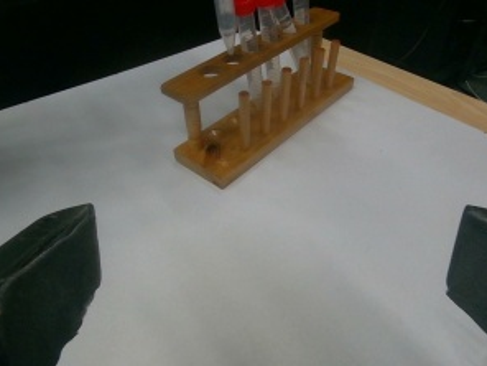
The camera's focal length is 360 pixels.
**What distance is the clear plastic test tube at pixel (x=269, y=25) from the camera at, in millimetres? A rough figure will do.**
351

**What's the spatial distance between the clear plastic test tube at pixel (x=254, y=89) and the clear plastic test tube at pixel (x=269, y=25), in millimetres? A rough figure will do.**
62

